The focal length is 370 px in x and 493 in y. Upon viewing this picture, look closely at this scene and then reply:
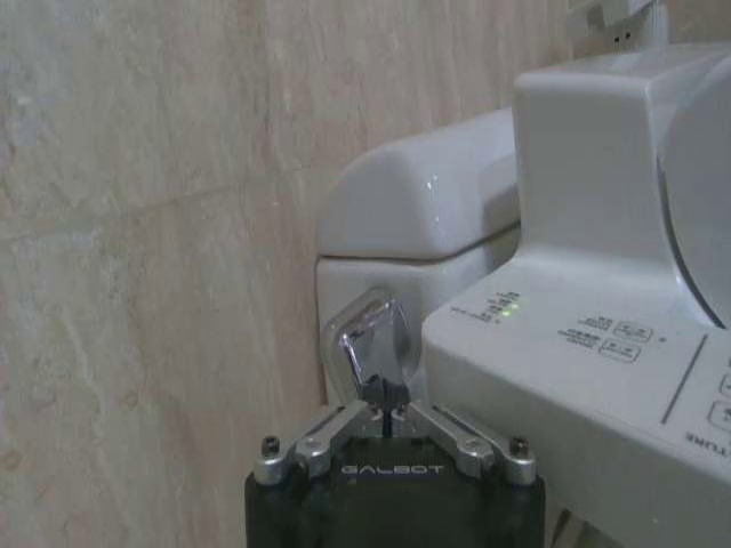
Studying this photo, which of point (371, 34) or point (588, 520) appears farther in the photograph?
point (371, 34)

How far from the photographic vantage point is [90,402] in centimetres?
28.6

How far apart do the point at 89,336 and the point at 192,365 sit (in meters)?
0.078

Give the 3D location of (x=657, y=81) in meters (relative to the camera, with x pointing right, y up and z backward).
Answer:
(0.138, 0.070, -0.172)

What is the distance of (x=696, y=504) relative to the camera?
101 millimetres

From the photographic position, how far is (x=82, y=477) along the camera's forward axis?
279 mm

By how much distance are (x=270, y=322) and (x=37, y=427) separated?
18.4cm

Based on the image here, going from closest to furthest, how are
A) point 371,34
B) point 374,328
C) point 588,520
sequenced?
point 588,520 < point 374,328 < point 371,34

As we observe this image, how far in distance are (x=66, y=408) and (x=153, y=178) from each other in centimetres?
14.9

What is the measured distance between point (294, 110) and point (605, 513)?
368 millimetres

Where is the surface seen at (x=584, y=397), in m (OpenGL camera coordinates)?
(0.075, -0.031, -0.126)

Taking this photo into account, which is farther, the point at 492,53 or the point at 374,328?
the point at 492,53

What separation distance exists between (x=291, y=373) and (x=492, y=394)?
0.910 feet

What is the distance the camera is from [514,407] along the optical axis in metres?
0.142

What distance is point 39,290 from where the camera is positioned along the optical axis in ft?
0.883

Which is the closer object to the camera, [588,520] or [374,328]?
[588,520]

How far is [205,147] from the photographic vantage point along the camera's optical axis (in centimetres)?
33.9

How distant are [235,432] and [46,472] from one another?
5.39 inches

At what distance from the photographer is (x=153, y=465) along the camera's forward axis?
1.013 ft

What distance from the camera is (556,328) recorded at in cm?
16.3

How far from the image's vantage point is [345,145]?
432mm

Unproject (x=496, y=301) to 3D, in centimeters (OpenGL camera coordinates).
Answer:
(6.7, -0.9, -19.0)

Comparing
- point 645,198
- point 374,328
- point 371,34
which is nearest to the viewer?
point 645,198
